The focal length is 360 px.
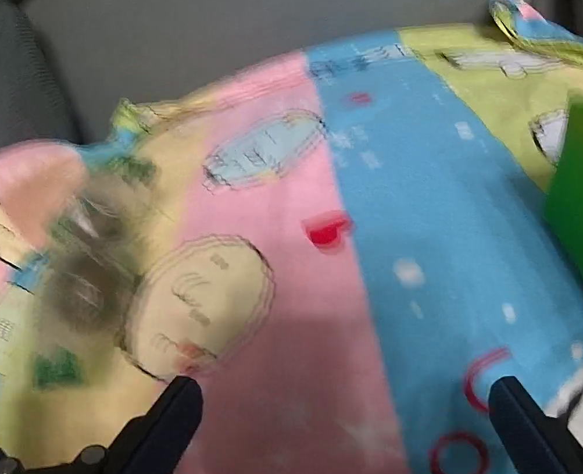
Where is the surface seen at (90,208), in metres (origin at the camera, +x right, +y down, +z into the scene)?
(-0.143, -0.024, 0.224)

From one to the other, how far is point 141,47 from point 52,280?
0.399 meters

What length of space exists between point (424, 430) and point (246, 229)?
0.159 metres

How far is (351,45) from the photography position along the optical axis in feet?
1.334

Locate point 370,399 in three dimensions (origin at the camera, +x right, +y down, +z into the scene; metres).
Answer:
(0.031, 0.065, 0.131)

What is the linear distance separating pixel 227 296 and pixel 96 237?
0.111 m

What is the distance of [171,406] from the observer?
0.087 m

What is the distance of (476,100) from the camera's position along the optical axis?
0.256 m

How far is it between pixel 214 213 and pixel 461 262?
0.558ft

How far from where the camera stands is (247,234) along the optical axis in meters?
0.225

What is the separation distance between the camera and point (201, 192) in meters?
0.281

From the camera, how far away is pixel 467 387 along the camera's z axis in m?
0.120

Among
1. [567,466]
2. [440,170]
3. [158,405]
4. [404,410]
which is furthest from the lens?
[440,170]

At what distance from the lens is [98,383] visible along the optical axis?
0.187 metres

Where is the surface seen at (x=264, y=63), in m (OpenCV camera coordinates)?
(-0.044, -0.239, 0.452)

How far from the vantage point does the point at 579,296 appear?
0.407 feet

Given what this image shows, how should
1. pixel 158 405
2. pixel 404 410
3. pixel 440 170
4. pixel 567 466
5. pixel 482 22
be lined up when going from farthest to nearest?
1. pixel 482 22
2. pixel 440 170
3. pixel 404 410
4. pixel 158 405
5. pixel 567 466

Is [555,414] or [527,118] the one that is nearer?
[555,414]

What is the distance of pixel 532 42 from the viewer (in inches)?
11.68

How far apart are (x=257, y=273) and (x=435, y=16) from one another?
436 millimetres

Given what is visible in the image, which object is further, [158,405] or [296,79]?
[296,79]

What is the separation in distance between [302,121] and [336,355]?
223 mm

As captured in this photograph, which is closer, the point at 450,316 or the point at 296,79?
the point at 450,316
